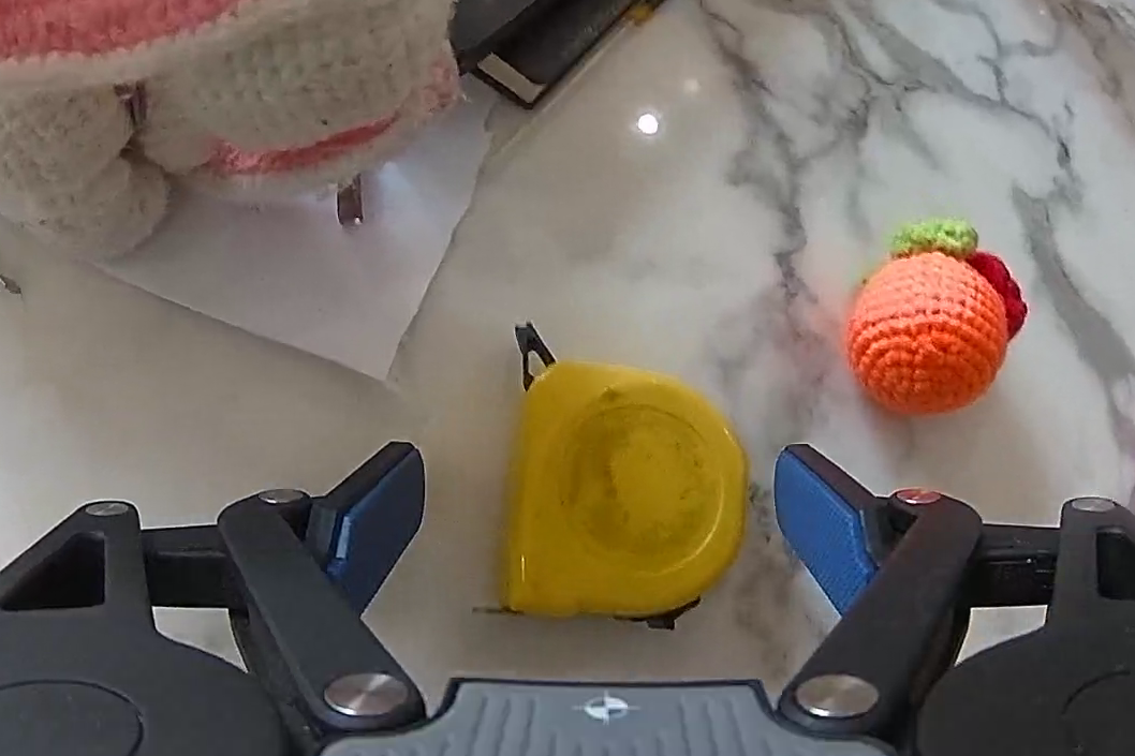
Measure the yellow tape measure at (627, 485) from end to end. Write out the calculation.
True size ≈ 5.0 cm
Edges: (618, 617), (636, 369)
Size in the image = sqrt((636 - 618)^2 + (617 - 369)^2) = 249 px
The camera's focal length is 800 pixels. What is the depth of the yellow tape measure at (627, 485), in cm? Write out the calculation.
Distance = focal length * true size / size in the image = 800 * 5.0 / 249 = 16.1 cm
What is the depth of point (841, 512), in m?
0.113
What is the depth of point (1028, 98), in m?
0.277
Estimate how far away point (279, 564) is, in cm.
8.0
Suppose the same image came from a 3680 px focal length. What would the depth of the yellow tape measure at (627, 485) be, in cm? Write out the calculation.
Distance = focal length * true size / size in the image = 3680 * 5.0 / 249 = 73.9 cm
